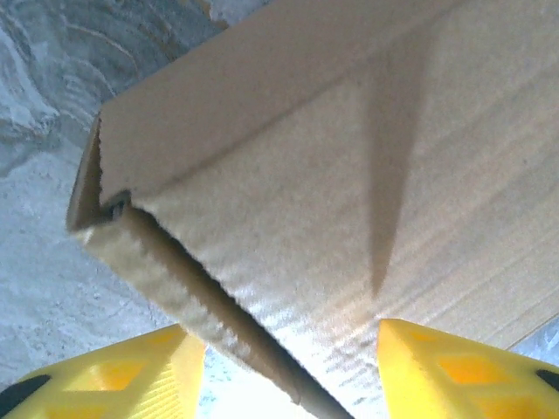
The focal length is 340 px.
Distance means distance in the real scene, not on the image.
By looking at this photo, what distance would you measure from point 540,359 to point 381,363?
413mm

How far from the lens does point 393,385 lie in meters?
0.08

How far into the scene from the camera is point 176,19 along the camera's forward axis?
84mm

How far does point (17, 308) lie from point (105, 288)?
26 mm

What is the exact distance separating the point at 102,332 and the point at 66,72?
0.09 m

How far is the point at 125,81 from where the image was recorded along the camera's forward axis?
0.283ft

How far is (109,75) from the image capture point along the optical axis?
0.08 m

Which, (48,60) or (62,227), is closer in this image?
(48,60)

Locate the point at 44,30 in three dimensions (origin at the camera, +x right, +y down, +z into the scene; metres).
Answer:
(-0.053, -0.040, 0.075)

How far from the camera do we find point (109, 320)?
0.12 meters

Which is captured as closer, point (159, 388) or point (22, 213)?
point (159, 388)

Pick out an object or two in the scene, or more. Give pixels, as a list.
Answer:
- box (332, 166)

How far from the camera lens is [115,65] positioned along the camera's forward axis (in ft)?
0.27

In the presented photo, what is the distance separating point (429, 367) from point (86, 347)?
0.12 m

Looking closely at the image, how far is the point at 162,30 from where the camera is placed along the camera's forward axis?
8.4 cm

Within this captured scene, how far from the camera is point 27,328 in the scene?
11.2cm

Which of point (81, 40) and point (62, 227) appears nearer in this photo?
point (81, 40)

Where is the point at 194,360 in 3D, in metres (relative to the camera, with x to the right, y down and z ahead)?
(-0.022, 0.038, 0.085)
